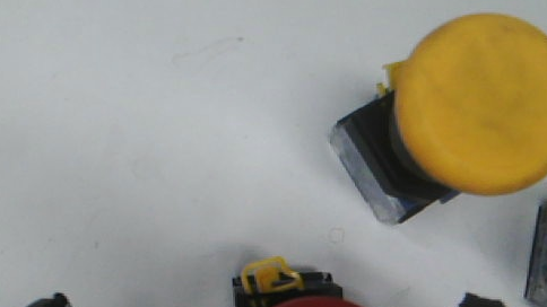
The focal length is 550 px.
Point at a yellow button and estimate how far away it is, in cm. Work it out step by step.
Pixel: (487, 104)
Edges: (486, 14), (486, 193)
Size in the image = 193 − 14 = 179 px
True size ≈ 3.7 cm
Distance from the camera = focal length × true size ÷ size in the image = 550 × 3.7 ÷ 179 = 11.4 cm
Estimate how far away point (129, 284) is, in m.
0.180
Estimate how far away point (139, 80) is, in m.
0.185
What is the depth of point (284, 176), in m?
0.186
